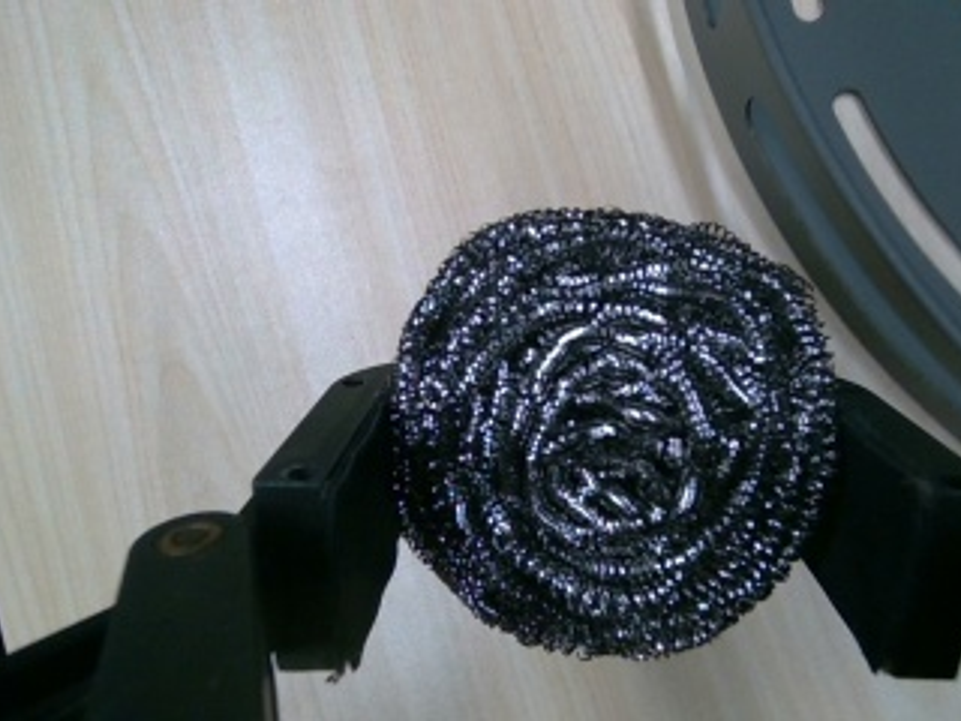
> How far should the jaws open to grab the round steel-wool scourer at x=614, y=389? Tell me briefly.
Approximately 0.045 m.
